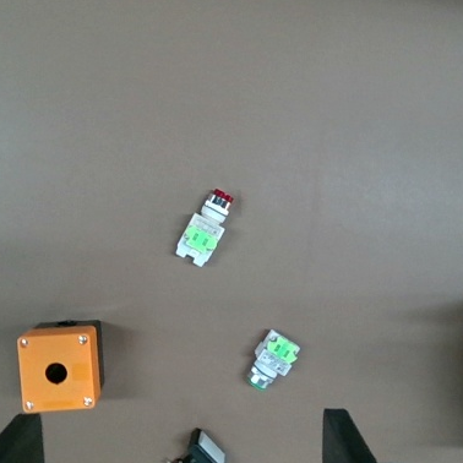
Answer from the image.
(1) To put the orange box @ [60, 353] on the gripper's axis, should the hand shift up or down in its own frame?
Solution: Shift down.
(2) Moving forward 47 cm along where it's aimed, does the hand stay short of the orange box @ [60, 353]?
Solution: no
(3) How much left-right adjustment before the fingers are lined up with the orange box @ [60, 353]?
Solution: It comes to 14 cm left.
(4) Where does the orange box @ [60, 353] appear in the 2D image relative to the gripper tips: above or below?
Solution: In the 2D image, the orange box @ [60, 353] is above the gripper tips.
